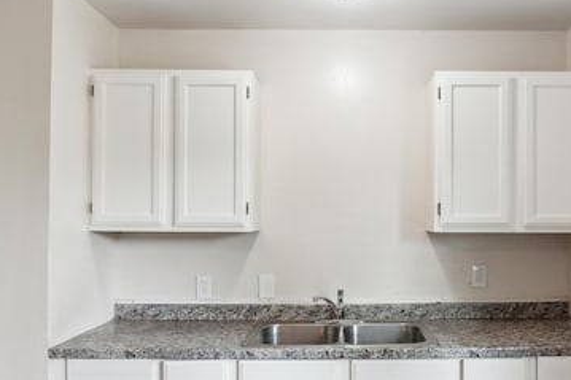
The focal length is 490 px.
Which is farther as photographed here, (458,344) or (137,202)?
(137,202)

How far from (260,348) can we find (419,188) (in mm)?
1197

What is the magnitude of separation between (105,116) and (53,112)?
0.28 m

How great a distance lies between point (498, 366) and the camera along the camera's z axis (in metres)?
1.92

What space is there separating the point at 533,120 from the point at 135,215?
6.33ft

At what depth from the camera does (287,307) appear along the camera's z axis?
103 inches

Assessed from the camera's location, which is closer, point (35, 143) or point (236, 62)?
point (35, 143)

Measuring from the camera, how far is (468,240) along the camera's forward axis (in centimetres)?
255

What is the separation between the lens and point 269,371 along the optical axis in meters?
2.03

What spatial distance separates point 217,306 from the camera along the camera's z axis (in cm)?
267

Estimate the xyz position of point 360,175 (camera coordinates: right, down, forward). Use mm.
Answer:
(411, -74, 2647)

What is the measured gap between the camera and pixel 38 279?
2.14 meters

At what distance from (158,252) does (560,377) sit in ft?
6.72

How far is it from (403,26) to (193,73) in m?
1.10

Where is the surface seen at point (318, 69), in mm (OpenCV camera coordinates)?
(190, -645, 2691)

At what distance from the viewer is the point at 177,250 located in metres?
2.72

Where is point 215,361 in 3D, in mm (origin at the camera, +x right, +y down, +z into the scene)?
(-283, 715, 2058)

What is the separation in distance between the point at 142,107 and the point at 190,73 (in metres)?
0.27

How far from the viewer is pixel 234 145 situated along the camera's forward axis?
2397 millimetres

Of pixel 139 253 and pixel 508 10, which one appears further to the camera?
pixel 139 253

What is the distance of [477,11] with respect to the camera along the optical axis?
2.36m
